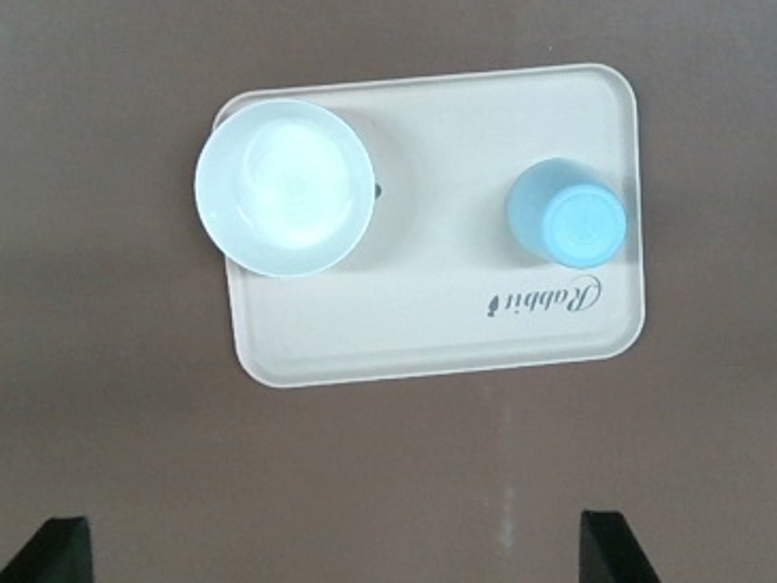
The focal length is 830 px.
<question>Across the image, toward the light blue cup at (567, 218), which way does the white bowl at (284, 171) need to go? Left or right?</question>
<answer>right</answer>
<question>In the camera frame, which vertical direction should the end effector take to move away from the light blue cup: up or down?</question>
<answer>down</answer>
